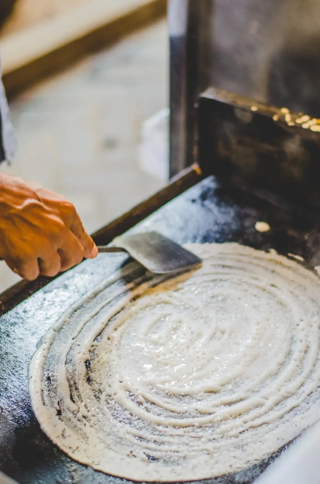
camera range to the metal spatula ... 104 centimetres
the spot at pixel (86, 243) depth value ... 96 centimetres
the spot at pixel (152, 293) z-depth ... 101 centimetres
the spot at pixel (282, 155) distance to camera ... 109 centimetres
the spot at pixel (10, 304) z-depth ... 100 centimetres
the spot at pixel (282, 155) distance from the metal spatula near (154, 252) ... 24 centimetres
